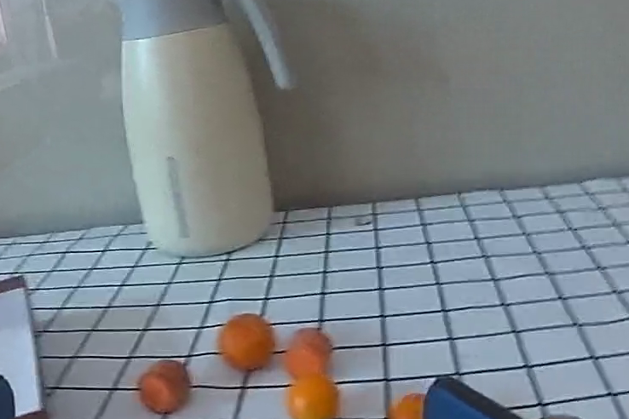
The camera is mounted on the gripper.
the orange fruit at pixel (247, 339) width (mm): 37
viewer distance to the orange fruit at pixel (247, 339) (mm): 415
